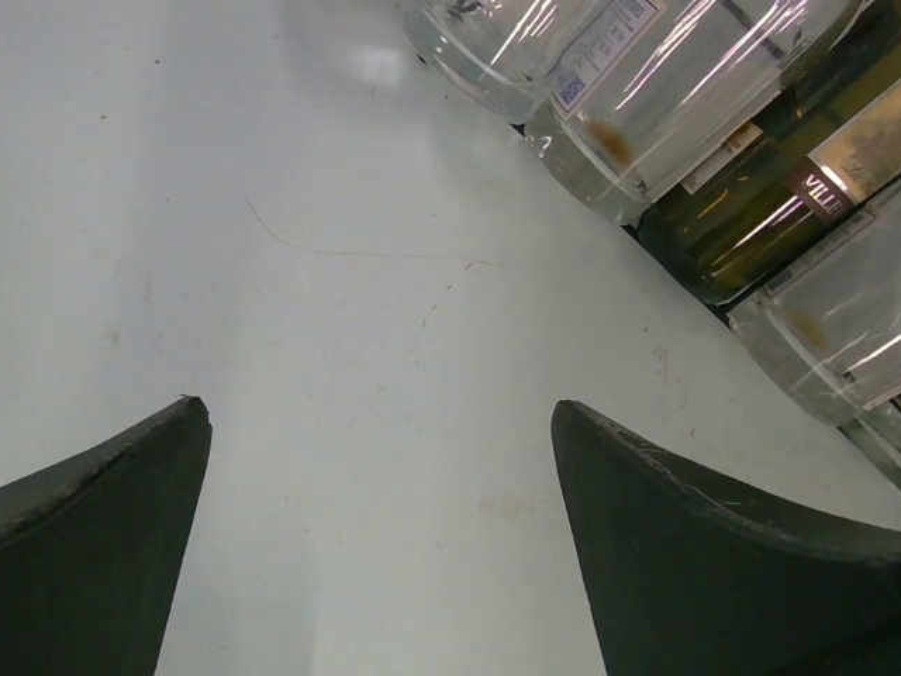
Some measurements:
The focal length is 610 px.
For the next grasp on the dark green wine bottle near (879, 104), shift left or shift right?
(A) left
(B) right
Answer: (B)
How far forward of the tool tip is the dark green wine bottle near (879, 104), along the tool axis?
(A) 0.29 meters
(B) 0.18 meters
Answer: (B)
